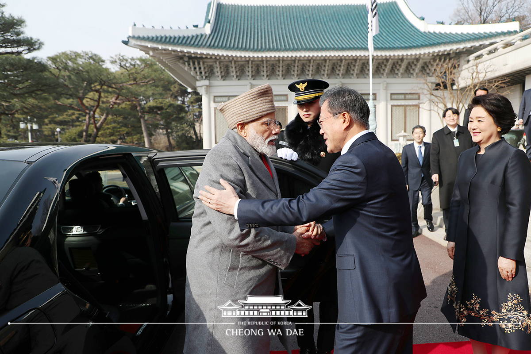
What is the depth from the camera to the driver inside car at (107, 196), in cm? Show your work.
Edges: (86, 173), (124, 207)
True span parallel to the image plane: about 39.2 cm
Span in the image = sqrt((124 - 86)^2 + (207 - 173)^2) = 51 px
Focal length: about 330 px
Distance from the camera = focal length * true span / span in the image = 330 * 39.2 / 51 = 253.6 cm
